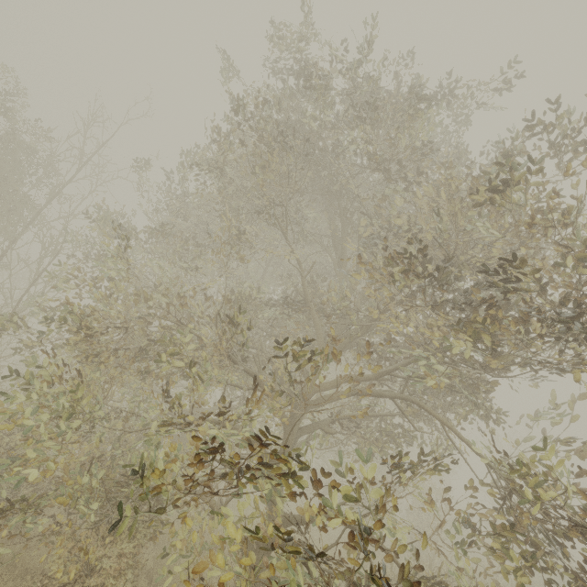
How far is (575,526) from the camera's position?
3.45 metres

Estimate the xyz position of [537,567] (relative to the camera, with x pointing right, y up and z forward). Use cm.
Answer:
(298, -335, 359)

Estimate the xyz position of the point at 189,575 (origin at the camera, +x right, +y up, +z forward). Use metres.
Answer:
(-1.27, -3.45, 3.59)

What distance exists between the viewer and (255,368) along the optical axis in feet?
32.3

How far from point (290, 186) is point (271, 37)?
3.86m

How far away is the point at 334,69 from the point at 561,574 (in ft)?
37.3

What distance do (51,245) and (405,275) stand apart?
1194cm

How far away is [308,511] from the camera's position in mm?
2973

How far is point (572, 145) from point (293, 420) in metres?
7.58

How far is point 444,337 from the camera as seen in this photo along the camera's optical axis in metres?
4.12

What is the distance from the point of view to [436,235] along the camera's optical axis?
530 cm

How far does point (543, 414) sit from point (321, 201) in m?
8.40

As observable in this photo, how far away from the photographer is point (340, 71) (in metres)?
6.02

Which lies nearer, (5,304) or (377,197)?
(377,197)

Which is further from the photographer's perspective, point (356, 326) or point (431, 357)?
point (356, 326)

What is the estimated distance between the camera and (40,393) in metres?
4.94

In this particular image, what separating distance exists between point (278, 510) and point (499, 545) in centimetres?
306

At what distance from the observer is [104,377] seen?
19.1 feet

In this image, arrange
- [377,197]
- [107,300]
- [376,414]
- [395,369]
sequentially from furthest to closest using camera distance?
[376,414]
[377,197]
[395,369]
[107,300]

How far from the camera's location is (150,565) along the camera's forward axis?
7.66m

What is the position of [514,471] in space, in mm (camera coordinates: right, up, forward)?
(2404, -1945, 3199)

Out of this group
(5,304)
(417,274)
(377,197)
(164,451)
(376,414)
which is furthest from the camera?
(5,304)

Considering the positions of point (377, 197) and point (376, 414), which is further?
point (376, 414)
